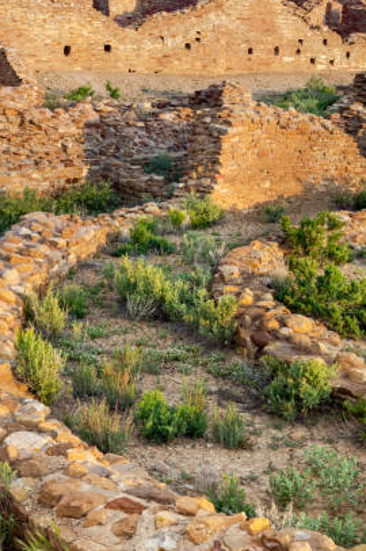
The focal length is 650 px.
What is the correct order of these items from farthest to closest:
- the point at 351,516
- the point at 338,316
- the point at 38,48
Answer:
1. the point at 38,48
2. the point at 338,316
3. the point at 351,516

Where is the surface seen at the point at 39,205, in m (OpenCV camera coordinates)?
(-2.54, -1.23, 11.46)

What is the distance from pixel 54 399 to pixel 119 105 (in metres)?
10.3

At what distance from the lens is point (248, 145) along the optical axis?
11291 mm

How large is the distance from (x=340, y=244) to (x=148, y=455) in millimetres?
5263

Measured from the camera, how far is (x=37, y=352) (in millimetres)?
4779

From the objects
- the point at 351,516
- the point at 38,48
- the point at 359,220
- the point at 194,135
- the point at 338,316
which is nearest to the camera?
the point at 351,516

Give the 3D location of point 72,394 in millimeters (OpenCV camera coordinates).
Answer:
(-863, 927, 4997)

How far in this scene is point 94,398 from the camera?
189 inches

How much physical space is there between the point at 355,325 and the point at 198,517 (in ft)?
12.5

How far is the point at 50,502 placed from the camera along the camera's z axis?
3.08 meters

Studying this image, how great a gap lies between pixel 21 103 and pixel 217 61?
11185mm

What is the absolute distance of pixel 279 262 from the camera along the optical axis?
814 cm

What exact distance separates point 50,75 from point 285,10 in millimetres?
10136

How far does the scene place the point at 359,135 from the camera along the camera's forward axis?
13.4 meters

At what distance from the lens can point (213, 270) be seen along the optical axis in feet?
25.9

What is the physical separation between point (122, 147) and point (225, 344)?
26.1 ft

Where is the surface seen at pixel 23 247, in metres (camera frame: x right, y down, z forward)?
(-1.83, -0.32, 7.38)

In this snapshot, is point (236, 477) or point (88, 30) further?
point (88, 30)

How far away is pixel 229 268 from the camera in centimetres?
737

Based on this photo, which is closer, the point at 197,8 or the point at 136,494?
the point at 136,494

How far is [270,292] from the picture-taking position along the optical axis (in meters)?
7.02

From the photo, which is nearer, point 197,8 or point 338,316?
point 338,316
